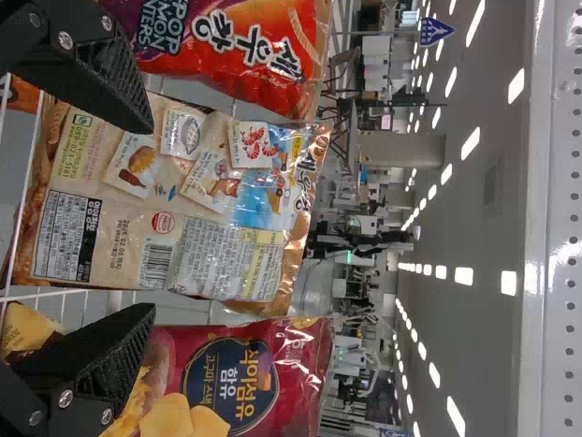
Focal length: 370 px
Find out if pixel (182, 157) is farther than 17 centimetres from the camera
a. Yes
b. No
a
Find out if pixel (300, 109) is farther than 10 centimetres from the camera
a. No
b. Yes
b
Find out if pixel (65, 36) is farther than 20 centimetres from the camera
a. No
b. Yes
a
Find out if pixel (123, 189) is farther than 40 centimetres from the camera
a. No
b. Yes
a
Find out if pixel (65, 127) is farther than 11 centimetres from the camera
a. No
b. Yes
b
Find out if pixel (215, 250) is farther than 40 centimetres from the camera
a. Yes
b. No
b
